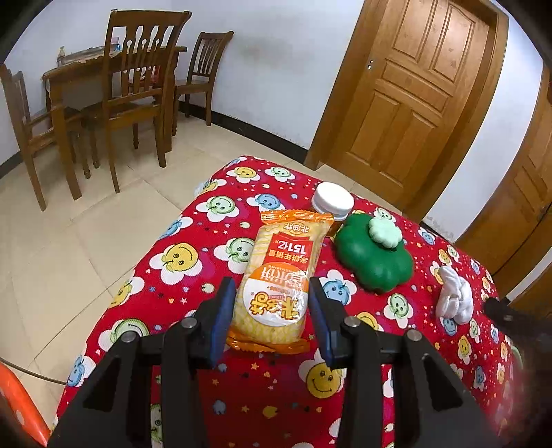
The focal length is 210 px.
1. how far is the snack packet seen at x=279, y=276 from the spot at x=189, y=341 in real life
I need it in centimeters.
6.0cm.
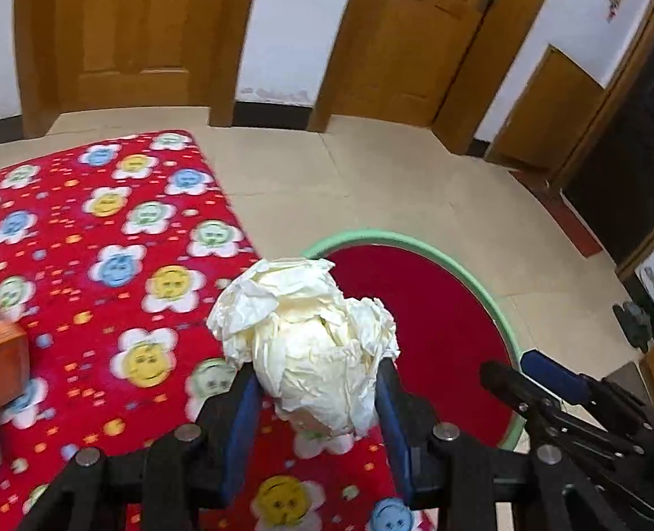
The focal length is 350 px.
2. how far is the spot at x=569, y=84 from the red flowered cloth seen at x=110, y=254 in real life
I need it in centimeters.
237.6cm.
